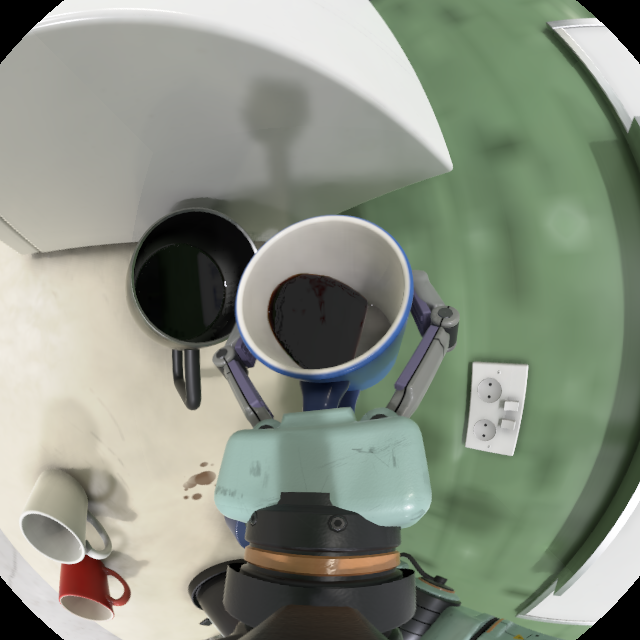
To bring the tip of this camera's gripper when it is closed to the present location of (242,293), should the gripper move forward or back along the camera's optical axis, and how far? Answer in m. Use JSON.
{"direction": "back", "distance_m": 0.017}

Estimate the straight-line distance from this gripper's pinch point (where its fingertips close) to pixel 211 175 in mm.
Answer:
118

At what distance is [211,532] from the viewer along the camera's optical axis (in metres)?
0.260

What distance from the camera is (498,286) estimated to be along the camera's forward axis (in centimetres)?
27.0

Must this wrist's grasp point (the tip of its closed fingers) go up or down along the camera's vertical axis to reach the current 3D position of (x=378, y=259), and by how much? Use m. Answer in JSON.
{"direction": "up", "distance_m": 0.024}

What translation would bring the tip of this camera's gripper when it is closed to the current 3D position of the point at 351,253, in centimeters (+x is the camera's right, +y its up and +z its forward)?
(1.2, 3.0, 0.7)

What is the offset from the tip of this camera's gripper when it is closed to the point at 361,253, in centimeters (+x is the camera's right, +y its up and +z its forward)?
(1.7, 2.9, 0.2)

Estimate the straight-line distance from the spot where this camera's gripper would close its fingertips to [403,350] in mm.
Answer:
313

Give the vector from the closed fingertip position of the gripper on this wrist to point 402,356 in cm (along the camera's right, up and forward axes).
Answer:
(13.7, -7.1, 27.7)

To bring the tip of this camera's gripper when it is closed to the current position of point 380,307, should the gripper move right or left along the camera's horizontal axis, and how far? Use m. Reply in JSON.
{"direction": "right", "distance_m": 0.039}

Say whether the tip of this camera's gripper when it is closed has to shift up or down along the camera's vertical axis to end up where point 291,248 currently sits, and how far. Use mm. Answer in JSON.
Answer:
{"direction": "up", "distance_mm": 31}

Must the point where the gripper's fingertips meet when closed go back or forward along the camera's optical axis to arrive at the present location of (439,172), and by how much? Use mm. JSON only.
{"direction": "forward", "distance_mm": 24}

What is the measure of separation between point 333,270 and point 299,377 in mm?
87

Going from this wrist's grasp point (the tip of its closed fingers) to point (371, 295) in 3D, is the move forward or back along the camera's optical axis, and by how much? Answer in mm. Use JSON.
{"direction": "forward", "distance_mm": 44}

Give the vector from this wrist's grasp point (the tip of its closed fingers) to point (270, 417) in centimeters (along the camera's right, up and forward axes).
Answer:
(-2.3, -4.2, -4.8)

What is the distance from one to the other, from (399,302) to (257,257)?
2.92 inches

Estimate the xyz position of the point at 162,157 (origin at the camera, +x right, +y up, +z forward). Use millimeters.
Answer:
(-89, 92, 98)

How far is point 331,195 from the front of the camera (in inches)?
7.79

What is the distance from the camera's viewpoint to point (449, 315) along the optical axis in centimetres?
8.5

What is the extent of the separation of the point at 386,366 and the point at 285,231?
87 millimetres
